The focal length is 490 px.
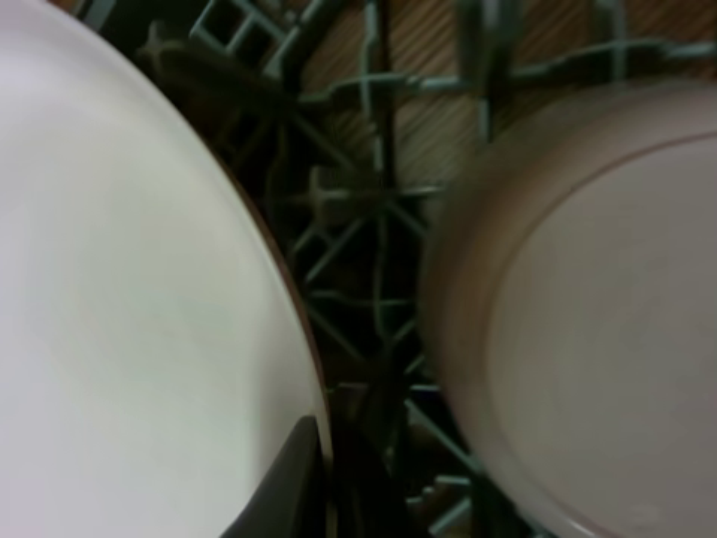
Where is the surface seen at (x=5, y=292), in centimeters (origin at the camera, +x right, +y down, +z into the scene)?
(-10.4, 0.7, 13.5)

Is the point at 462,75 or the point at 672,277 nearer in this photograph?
the point at 672,277

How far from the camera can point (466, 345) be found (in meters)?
0.104

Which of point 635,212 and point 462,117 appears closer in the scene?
point 635,212

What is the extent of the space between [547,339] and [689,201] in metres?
0.034

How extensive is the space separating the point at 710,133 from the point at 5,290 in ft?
0.566

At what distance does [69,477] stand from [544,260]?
0.483ft

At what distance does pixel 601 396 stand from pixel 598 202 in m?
0.038

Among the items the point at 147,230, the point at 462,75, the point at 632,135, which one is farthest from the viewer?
the point at 462,75

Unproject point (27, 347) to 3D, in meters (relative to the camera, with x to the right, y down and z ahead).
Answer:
(-0.099, 0.023, 0.138)

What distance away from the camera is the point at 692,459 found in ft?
0.315

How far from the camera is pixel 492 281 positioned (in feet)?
0.317

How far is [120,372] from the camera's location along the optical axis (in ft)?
0.433

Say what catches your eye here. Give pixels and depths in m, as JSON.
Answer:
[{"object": "plate", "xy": [50, 299], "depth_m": 0.132}, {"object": "whitish bowl", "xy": [644, 299], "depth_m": 0.091}]

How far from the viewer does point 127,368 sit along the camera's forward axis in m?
0.131

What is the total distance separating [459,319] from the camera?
10.3 centimetres

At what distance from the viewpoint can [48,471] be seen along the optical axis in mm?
144

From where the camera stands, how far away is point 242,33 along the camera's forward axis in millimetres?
195
